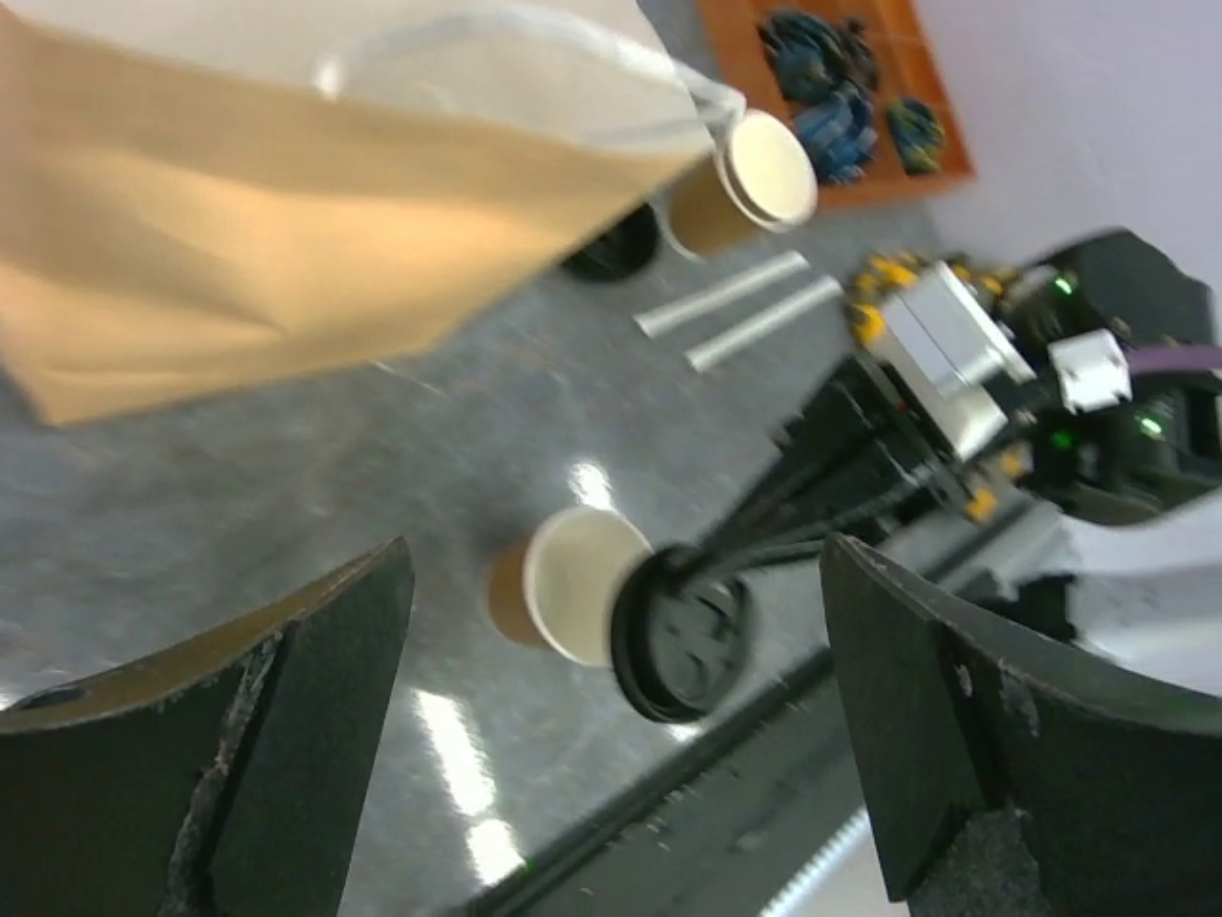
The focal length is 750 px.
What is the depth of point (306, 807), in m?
0.102
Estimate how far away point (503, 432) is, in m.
0.509
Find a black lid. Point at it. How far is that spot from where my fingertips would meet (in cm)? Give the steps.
Where the fingertips would meet: at (613, 554), depth ~ 14.9 cm
Black lid: at (680, 644), depth ~ 35.2 cm
Ahead = object depth - fingertip depth = 35.2 - 14.9 = 20.3 cm
Right of the fingertips ~ 2.9 cm
Down from the fingertips ~ 6.8 cm
Total distance = sqrt(ahead**2 + right**2 + down**2) = sqrt(20.3**2 + 2.9**2 + 6.8**2) = 21.6 cm
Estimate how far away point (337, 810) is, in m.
0.112
